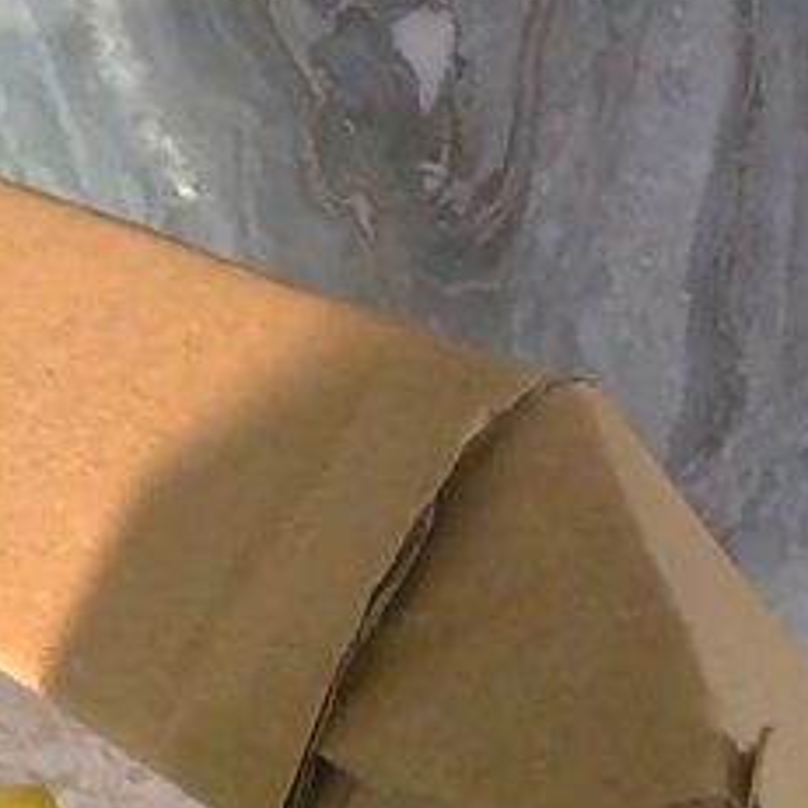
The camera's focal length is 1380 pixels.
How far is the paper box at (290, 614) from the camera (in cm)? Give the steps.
Actual span ≈ 3.7 cm
Opposite edges: (179, 782), (465, 350)
Span in the image = √((465 - 179)² + (782 - 350)²) = 518 px
Depth = focal length · actual span / span in the image = 1380 · 3.7 / 518 = 9.9 cm
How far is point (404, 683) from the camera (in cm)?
9.4
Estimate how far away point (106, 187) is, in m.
0.233
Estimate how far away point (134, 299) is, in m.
0.121
